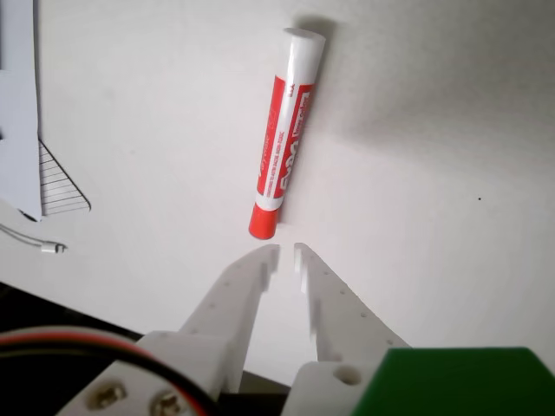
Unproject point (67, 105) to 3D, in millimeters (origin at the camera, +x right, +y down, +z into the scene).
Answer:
(-131, -67, 189)

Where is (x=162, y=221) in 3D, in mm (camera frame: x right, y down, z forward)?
(-88, 7, 233)

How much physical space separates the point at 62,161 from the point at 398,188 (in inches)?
9.11

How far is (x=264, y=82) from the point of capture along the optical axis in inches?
6.06

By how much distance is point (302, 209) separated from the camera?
0.197m

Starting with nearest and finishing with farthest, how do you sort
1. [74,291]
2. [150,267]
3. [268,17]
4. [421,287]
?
[268,17] < [421,287] < [150,267] < [74,291]

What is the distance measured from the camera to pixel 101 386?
6.2cm

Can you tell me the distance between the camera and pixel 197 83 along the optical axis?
16.2cm

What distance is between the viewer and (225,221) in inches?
8.61

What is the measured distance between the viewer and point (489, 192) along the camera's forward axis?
16.5 centimetres

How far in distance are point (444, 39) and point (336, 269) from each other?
0.502ft

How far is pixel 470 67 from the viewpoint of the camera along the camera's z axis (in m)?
0.131

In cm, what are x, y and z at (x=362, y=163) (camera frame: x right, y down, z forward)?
(4.9, -2.7, 16.9)

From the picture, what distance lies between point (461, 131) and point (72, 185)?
0.261 m

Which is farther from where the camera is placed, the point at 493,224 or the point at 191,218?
the point at 191,218

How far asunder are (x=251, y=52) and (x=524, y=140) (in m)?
0.139

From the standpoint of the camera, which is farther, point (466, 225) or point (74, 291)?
point (74, 291)

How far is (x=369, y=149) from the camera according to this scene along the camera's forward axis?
6.43 inches

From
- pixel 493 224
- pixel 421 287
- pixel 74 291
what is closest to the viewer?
pixel 493 224

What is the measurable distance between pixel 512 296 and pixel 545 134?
121 millimetres

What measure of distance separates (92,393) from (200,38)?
15.0cm

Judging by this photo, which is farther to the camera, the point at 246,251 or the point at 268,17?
the point at 246,251

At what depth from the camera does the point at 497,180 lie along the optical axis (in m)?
0.160
